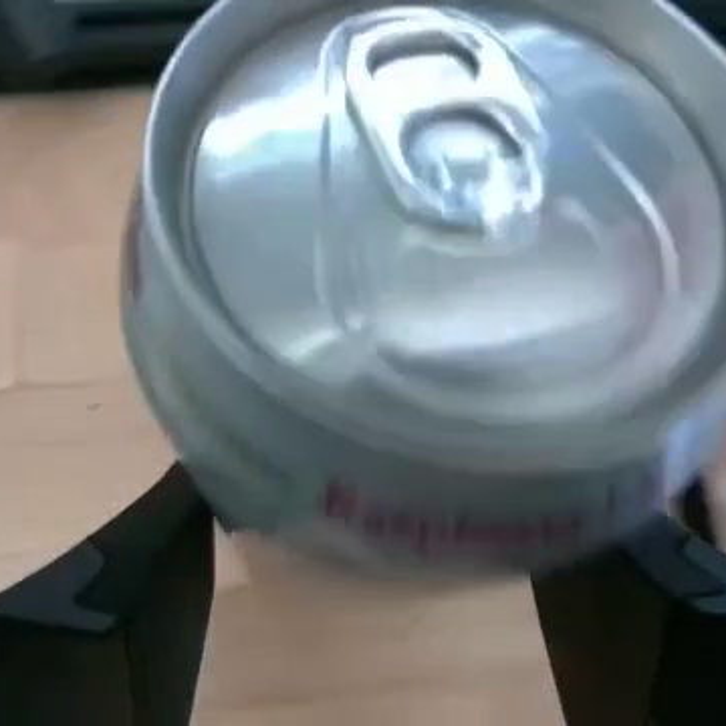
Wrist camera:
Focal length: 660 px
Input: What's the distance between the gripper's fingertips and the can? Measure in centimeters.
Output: 4.8 cm.
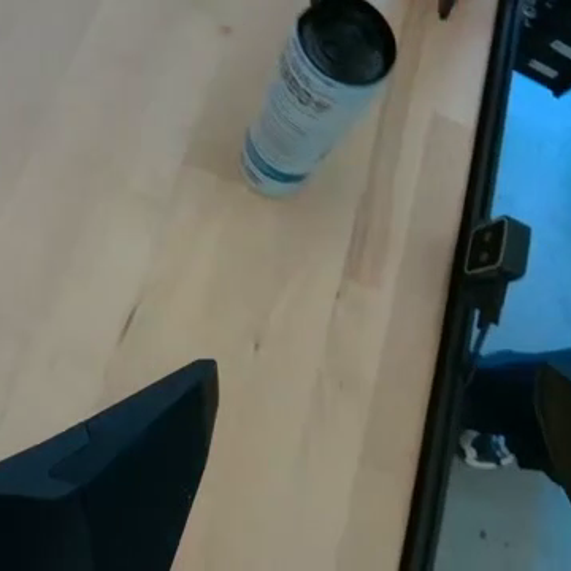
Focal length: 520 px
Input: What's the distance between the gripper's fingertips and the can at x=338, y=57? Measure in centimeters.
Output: 20.4 cm.
